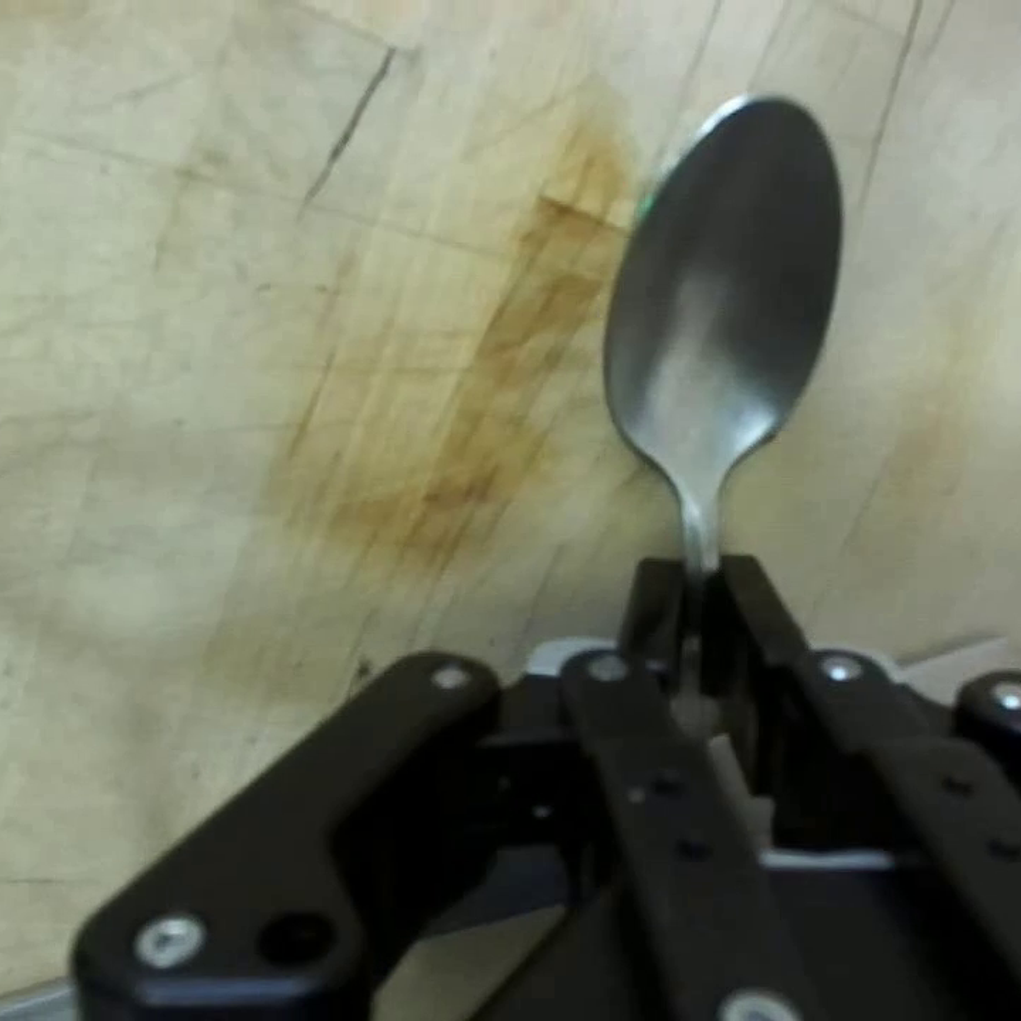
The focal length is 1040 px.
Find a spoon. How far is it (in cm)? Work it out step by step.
Position in the image: (729, 271)
Edges: (604, 353), (786, 417)
Size in pixels = sqrt((786 - 604)^2 + (417 - 353)^2) = 193 px
Actual size ≈ 2.9 cm
Depth = focal length * actual size / size in pixels = 1040 * 2.9 / 193 = 15.6 cm
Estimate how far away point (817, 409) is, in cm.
16.5
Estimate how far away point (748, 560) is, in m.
0.162
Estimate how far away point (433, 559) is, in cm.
16.2
